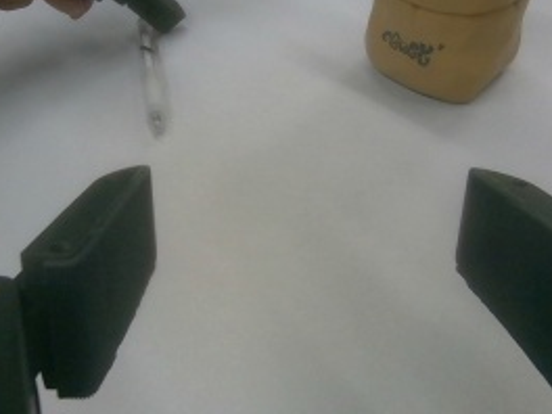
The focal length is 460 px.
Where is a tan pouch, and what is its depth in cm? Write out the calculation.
Position in the image: (446, 19)
Edges: (369, 27), (519, 27)
Span in pixels = 519 − 369 = 150 px
Physical span ≈ 7.7 cm
Depth = focal length × physical span ÷ span in pixels = 460 × 7.7 ÷ 150 = 23.6 cm
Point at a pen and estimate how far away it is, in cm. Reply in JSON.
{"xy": [153, 74], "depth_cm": 32.1}
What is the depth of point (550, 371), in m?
0.075
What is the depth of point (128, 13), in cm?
39.8
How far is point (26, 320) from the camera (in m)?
0.064
